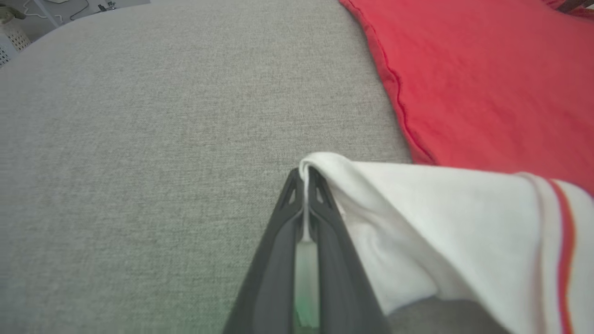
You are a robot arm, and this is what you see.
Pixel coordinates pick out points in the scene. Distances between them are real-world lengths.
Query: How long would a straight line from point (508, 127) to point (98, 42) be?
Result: ~0.34 m
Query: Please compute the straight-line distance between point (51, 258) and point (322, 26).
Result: ~0.24 m
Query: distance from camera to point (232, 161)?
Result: ~0.12 m
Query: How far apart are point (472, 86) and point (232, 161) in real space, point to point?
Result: ~0.17 m
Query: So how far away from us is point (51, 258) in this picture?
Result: ~0.10 m
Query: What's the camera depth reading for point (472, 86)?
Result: ~0.16 m
